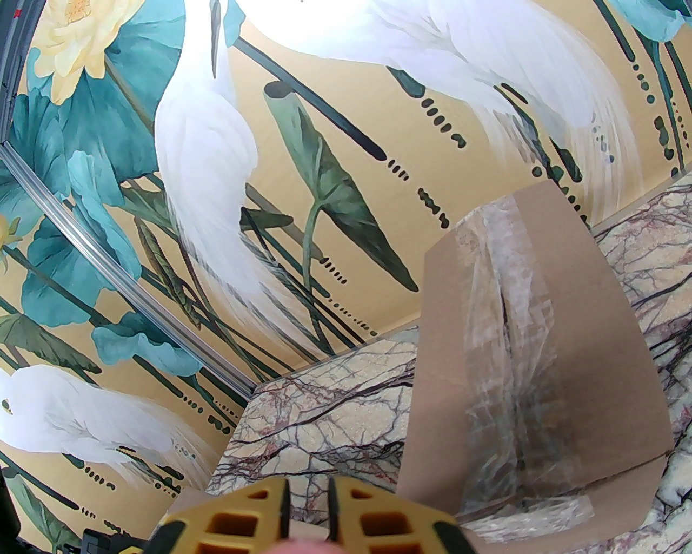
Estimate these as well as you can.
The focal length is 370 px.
**Question:** Next: point 25,263 or point 477,190, which is closer to the camera?
**Answer:** point 477,190

**Question:** What's the camera depth reading for point 529,156 (centimetres)? Roughly is fine. Just the number.
**Answer:** 36

**Question:** Give me the depth of point 121,362. I need it in centimetres. Roughly is fine. Just the number.
**Answer:** 70

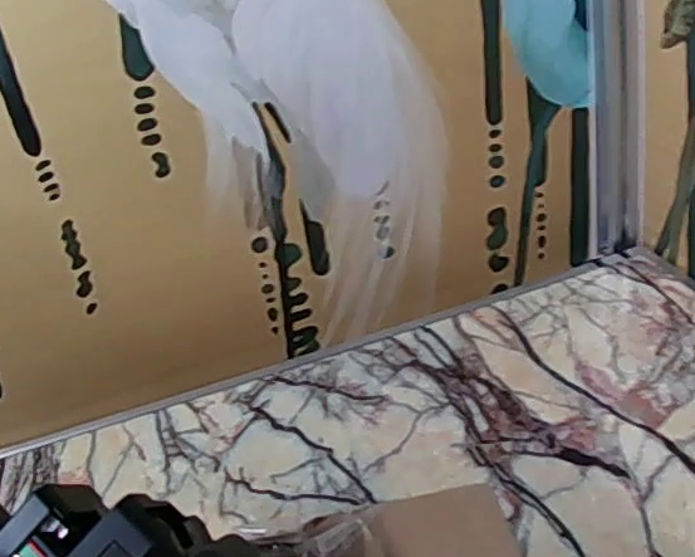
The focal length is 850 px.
**Question:** Next: point 679,540 or point 471,204, which is closer to the camera?
**Answer:** point 679,540

**Question:** What's the camera depth reading for point 153,521 (centimetres)? Roughly is fine. Just the number.
**Answer:** 19

**Question:** Give me the depth of point 214,488. I need it in centimetres. Roughly is fine. Just the number.
**Answer:** 54

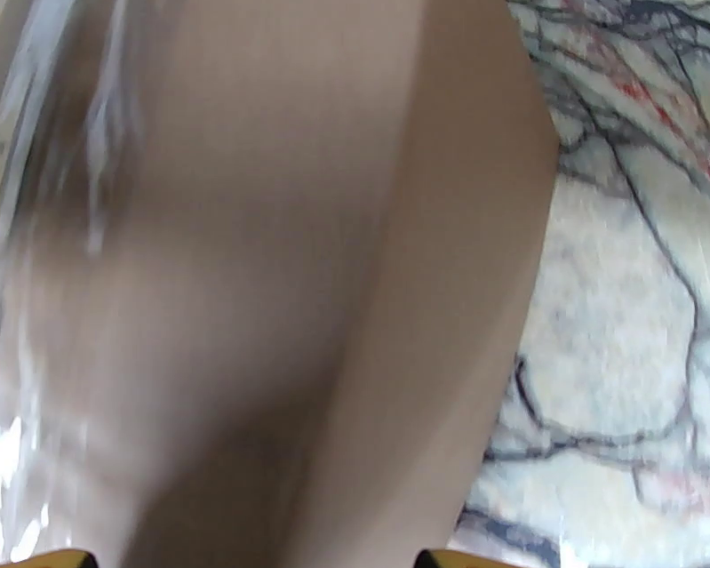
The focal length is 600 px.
**Question:** Next: point 683,288 or point 194,339, which is closer to the camera?
**Answer:** point 194,339

**Question:** What's the camera depth reading for point 246,331 (centimetres)? Roughly is fine. Just the number.
**Answer:** 9

**Question:** Give me the depth of point 401,36. I need it in centimetres. Roughly is fine. Just the number.
**Answer:** 8

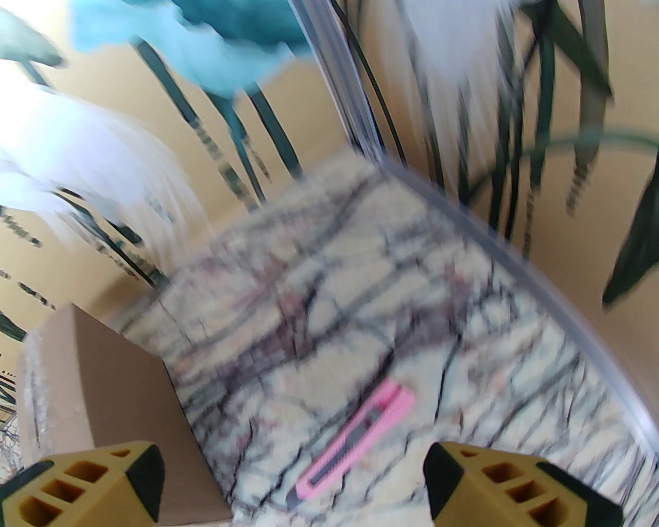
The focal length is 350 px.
**Question:** Next: point 383,475 or point 63,302, which is closer to the camera?
**Answer:** point 383,475

**Question:** What's the camera depth reading for point 402,400 (centimetres)? Roughly is fine. Just the number.
**Answer:** 29

**Question:** Give me the depth of point 344,369. I need it in centimetres. Roughly is fine. Just the number.
**Answer:** 33

